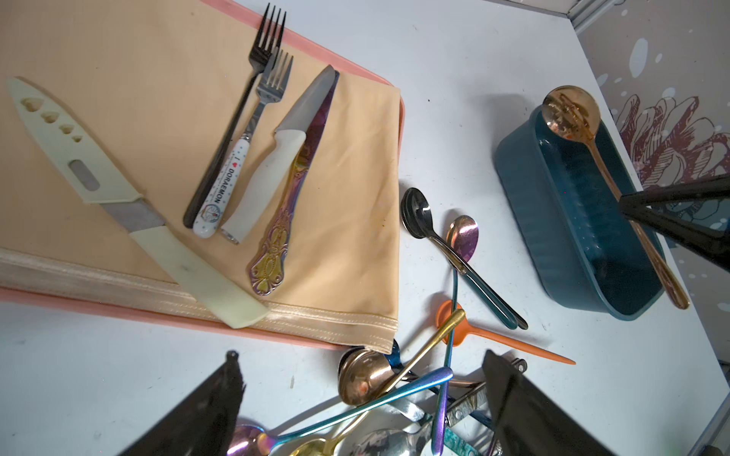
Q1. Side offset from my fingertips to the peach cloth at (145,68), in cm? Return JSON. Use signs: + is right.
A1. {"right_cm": -17.9}

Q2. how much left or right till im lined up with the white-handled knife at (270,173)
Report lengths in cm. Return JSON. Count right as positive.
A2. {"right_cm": -7.8}

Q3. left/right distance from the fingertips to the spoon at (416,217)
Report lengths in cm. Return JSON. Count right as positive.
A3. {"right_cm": 5.5}

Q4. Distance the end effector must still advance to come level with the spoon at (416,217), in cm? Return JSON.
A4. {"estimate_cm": 17.8}

